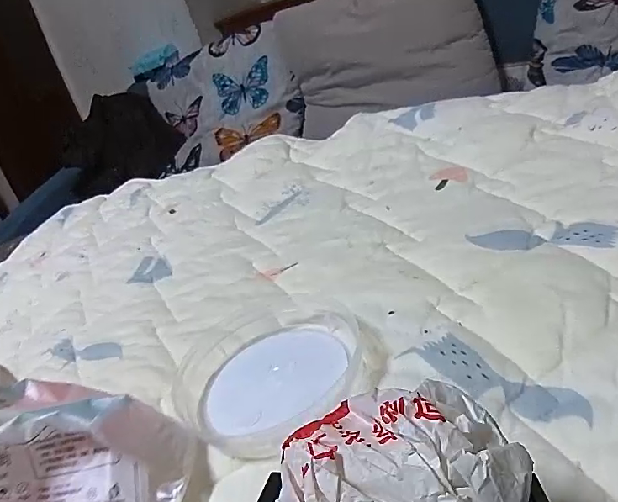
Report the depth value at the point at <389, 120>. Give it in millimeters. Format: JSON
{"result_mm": 468}
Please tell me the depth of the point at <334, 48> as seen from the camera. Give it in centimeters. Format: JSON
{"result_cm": 146.0}
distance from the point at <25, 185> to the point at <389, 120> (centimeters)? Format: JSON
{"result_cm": 278.8}
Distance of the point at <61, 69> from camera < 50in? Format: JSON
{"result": false}
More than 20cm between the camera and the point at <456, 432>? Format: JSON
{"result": false}
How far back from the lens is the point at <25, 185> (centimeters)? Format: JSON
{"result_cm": 265.3}
